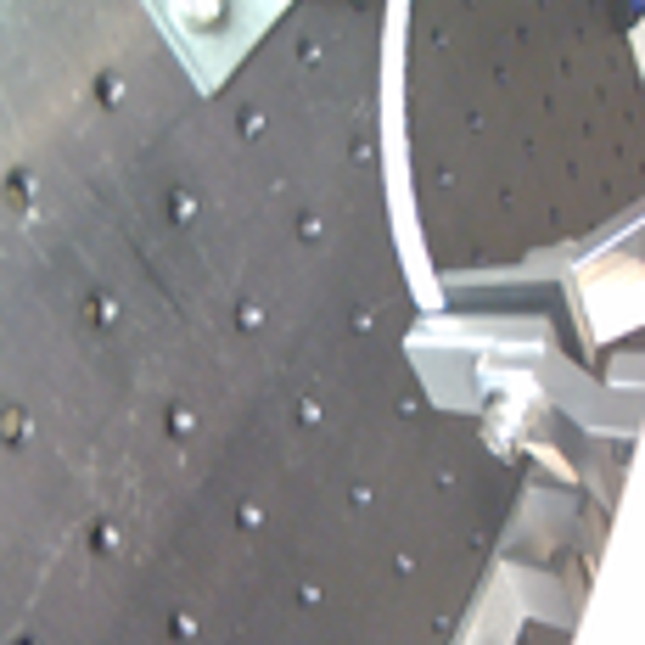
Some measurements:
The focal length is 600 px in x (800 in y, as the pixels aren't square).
The fixture near (221, 14) sits 12.9 centimeters from the camera.
The surface at (597, 210) appears at a camera distance of 24.6 centimeters.
Between the surface at (344, 322) and the surface at (513, 2), the object deeper in the scene is the surface at (513, 2).
The picture puts the surface at (305, 479) at a depth of 14.5 centimeters.
In the depth comparison of the surface at (243, 294) and the surface at (42, 42), the closer one is the surface at (42, 42).
The surface at (81, 423) appears at a camera distance of 11.1 centimeters.
